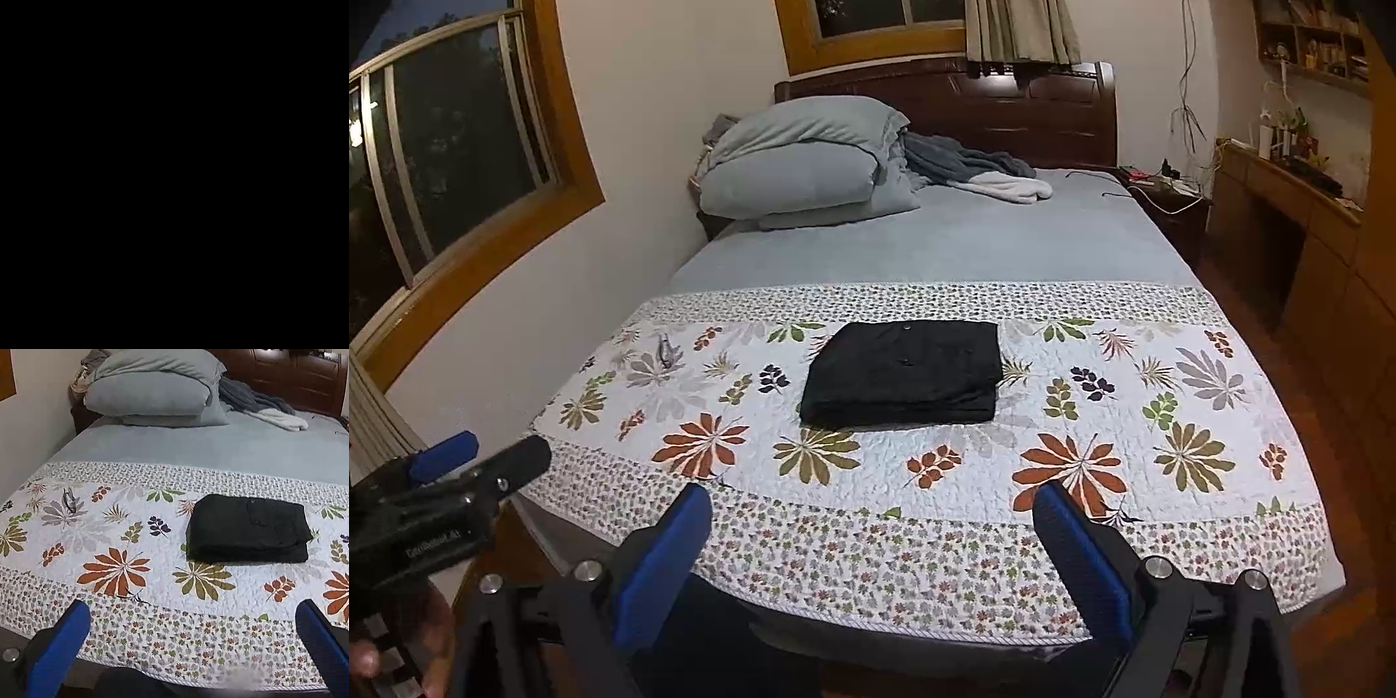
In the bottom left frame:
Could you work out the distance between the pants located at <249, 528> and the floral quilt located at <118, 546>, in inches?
13.9 inches.

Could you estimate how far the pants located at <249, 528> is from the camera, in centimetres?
64.7 centimetres.

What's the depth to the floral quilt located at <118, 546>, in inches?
26.1 inches.

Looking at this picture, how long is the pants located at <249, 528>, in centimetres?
34.1 centimetres.

